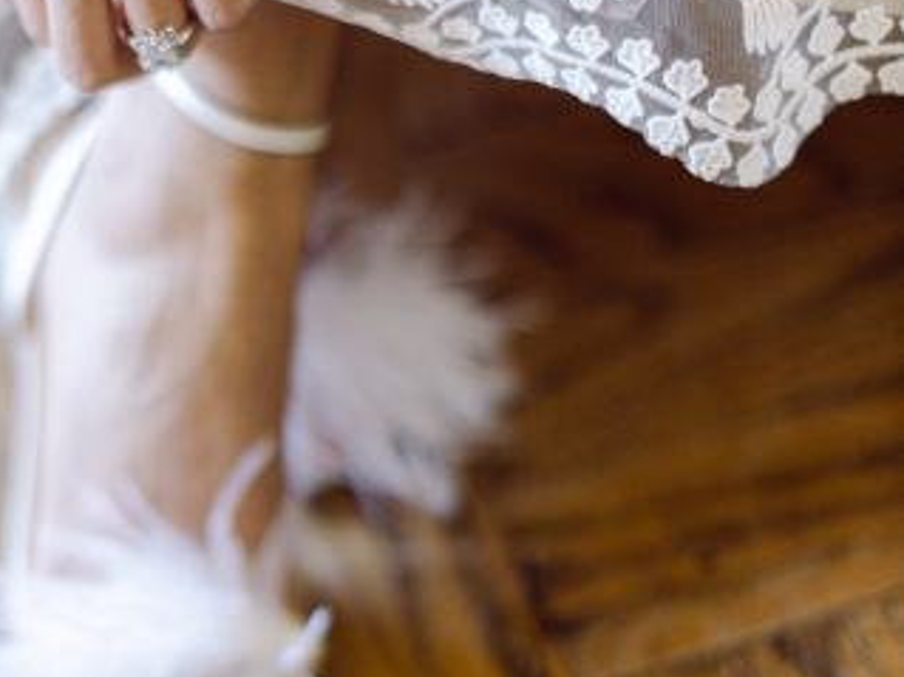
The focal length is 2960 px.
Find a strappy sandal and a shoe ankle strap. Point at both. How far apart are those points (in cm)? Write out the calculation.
Strappy sandal: at (145, 616), depth: about 84.9 cm
Shoe ankle strap: at (239, 123), depth: about 85.5 cm
Difference in the image plane: about 14.4 cm
Depth difference = 85.5 - 84.9 = 0.6 cm
Straight-line distance = sqrt(difference in the image plane^2 + depth difference^2) = sqrt(14.4^2 + 0.6^2) = 14.4 cm
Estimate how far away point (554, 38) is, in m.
0.734
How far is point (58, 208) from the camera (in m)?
0.912
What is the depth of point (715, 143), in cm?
73.4
